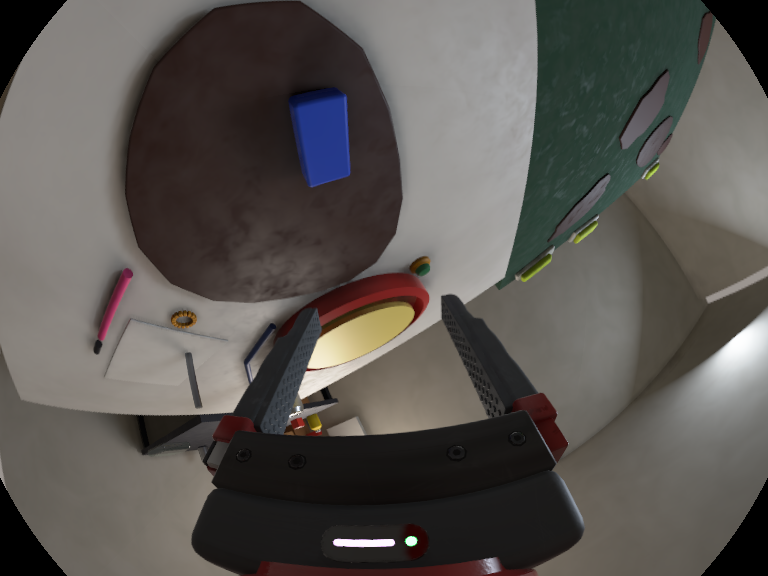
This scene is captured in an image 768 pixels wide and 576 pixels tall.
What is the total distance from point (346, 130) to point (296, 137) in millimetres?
45

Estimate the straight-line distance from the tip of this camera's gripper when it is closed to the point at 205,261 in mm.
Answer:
245

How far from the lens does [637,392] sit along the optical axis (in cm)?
148.0

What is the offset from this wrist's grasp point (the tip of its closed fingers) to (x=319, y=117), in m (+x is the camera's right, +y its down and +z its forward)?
(-0.050, -0.155, 0.006)

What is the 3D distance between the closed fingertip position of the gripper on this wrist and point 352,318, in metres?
0.369

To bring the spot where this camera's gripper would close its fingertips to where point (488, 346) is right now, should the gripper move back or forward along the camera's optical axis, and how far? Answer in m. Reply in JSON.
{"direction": "back", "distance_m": 0.065}

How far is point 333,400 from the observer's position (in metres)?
1.894

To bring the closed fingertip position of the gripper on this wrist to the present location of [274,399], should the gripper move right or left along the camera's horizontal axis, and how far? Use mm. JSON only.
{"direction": "left", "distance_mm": 39}

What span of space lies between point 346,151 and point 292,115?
0.062 metres

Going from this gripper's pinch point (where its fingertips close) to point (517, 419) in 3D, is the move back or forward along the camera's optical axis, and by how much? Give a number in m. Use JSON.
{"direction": "back", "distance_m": 0.114}

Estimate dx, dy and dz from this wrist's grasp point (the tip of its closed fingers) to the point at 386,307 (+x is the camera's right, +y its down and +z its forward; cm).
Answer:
(0.8, 2.6, 39.5)

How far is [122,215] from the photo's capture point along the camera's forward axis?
162 millimetres

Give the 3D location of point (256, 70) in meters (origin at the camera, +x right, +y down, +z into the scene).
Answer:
(-0.100, -0.170, 0.133)

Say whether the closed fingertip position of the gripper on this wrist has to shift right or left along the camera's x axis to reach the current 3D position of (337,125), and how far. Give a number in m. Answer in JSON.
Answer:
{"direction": "left", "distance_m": 0.037}

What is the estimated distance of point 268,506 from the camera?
0.118ft

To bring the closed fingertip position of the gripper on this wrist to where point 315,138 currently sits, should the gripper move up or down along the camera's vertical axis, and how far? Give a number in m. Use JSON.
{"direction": "up", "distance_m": 0.144}

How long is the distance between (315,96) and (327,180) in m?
0.086

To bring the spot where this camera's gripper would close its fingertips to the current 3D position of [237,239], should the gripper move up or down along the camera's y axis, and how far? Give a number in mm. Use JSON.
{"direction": "up", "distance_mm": 74}

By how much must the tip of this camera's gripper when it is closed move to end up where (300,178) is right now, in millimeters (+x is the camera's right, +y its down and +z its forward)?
(-86, -133, 81)

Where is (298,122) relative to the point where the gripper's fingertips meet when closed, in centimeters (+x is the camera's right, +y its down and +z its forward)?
(-6.6, -14.9, 0.2)
